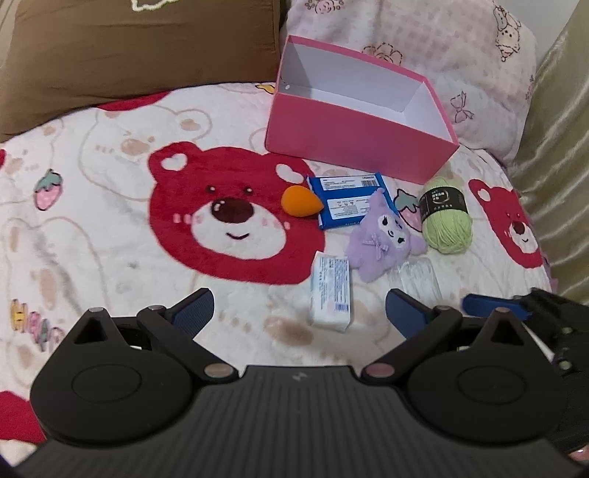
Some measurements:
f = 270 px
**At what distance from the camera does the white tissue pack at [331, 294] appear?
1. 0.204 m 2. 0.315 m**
2

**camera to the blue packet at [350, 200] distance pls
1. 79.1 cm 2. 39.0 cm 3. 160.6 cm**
2

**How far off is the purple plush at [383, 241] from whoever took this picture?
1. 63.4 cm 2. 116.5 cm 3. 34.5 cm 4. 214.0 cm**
3

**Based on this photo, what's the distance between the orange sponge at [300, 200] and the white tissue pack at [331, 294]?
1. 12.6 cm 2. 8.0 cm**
1

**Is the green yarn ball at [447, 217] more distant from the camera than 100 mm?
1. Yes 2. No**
1

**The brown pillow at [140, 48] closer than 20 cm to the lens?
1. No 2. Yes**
1

